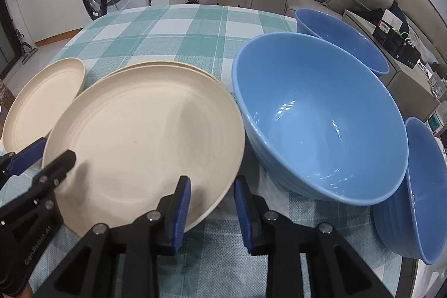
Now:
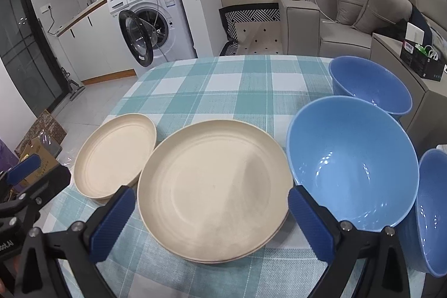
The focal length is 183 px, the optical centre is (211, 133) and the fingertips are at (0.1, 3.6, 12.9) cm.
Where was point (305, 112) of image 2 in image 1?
[255, 44]
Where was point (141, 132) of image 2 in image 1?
[74, 79]
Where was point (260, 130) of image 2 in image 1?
[203, 72]
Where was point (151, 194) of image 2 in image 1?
[62, 150]
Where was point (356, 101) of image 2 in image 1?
[322, 42]
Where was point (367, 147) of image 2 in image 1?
[337, 100]
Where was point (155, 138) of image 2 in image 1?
[81, 83]
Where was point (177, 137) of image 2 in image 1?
[108, 82]
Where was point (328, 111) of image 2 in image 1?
[287, 49]
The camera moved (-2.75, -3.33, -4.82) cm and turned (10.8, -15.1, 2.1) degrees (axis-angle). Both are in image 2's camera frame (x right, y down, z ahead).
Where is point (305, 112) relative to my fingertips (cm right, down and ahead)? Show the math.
Same point in image 1: (255, 44)
Lens distortion: too large to triangulate
Estimated depth ≈ 18.9 cm
Right of the camera ≈ 10.7 cm
Down from the camera ≈ -2.4 cm
From the fingertips = (right, down, depth) - fingertips = (10.7, -2.4, 18.9) - (0.1, 3.6, 12.9) = (10.6, -6.0, 6.0) cm
Between the fingers? no
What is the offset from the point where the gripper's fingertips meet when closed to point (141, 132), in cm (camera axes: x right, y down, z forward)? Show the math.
Same point in image 1: (74, 79)
Lens distortion: too large to triangulate
Estimated depth ≈ 34.8 cm
Right of the camera ≈ -14.0 cm
Down from the camera ≈ -0.1 cm
From the fingertips = (right, down, depth) - fingertips = (-14.0, -0.1, 34.8) - (0.1, 3.6, 12.9) = (-14.1, -3.7, 21.9) cm
Between the fingers? no
